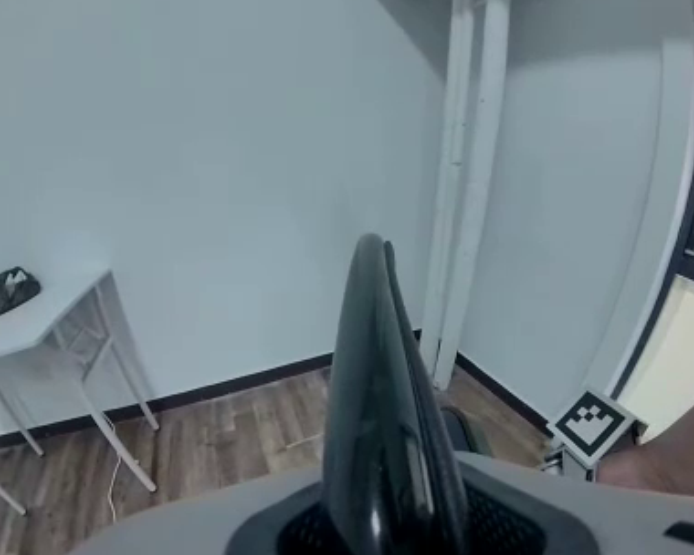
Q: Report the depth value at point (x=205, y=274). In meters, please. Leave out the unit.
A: 1.213
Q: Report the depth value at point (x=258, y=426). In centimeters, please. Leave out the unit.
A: 117.1
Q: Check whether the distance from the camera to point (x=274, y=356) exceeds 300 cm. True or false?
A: False.
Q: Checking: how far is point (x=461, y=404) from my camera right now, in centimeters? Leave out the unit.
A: 120.1
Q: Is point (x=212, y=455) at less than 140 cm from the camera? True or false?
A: True.
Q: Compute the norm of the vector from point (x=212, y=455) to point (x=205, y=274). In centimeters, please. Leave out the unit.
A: 78.0
